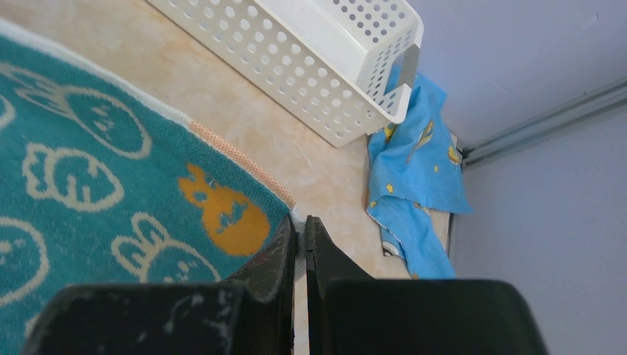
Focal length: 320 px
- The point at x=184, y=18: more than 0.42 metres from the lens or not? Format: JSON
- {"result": false}
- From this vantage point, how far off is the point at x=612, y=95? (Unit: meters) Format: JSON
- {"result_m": 0.419}
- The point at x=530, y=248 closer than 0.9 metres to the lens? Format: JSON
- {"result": true}
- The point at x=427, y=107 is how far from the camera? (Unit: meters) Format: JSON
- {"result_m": 0.374}
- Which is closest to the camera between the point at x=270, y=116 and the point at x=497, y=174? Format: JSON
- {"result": "point at x=270, y=116"}
